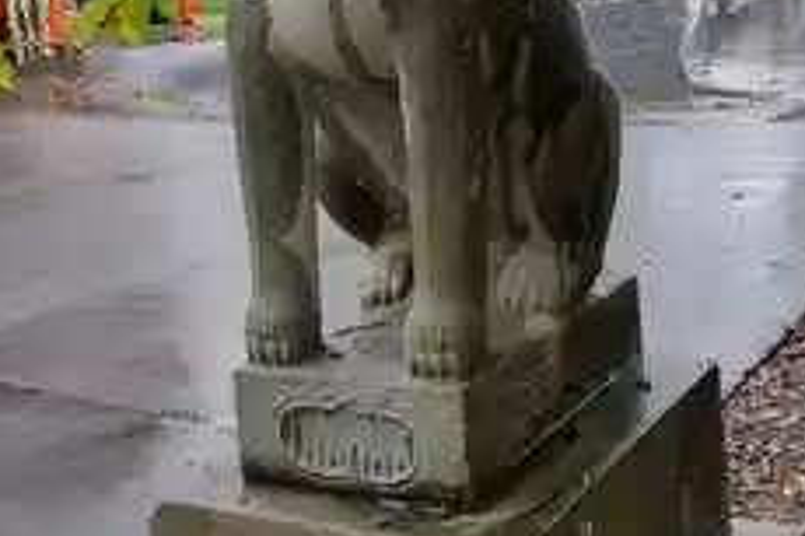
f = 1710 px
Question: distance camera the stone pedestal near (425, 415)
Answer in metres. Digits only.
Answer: 1.58

